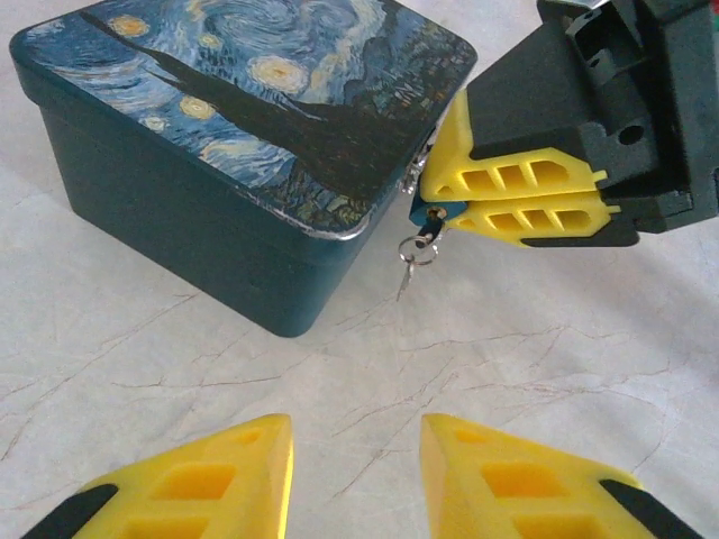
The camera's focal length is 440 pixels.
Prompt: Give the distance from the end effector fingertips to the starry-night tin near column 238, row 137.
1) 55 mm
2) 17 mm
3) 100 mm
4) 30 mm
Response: 3

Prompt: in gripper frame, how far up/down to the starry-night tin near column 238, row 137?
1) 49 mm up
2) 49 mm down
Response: 1

